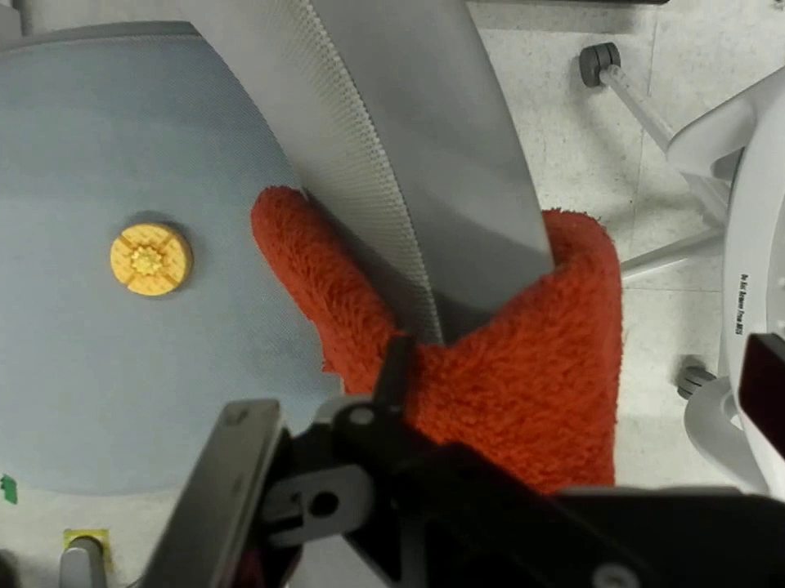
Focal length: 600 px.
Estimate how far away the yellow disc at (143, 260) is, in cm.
55.5
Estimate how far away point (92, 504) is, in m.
1.143
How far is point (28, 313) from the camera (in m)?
0.609
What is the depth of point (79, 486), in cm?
64.9
